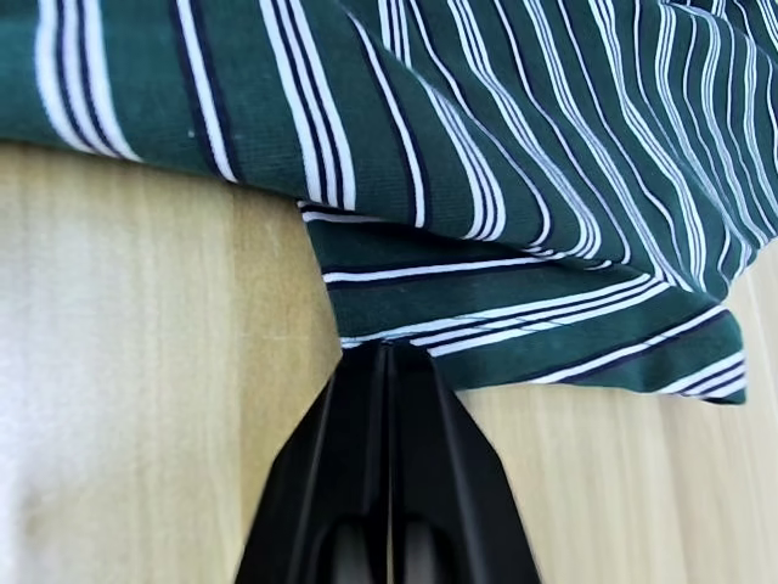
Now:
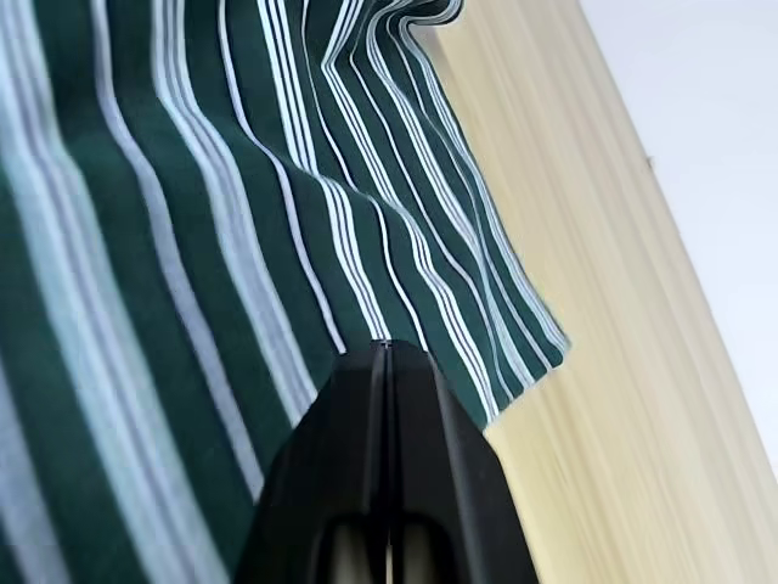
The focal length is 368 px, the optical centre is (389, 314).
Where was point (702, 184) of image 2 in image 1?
out of view
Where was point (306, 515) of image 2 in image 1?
on the gripper
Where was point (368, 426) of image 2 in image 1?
on the gripper
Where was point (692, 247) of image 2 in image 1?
out of view
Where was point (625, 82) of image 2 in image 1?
out of view
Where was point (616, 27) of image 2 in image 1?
out of view
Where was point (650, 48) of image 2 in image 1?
out of view
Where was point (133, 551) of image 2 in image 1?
moved
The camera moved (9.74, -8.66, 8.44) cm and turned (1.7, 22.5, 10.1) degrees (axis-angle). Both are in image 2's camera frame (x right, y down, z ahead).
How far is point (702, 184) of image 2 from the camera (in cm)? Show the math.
Same point in image 1: out of view, so can't triangulate
Depth ≈ 48.1 cm
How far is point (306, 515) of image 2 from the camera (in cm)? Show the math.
Same point in image 1: it moves with the camera, so can't triangulate
Depth ≈ 5.2 cm
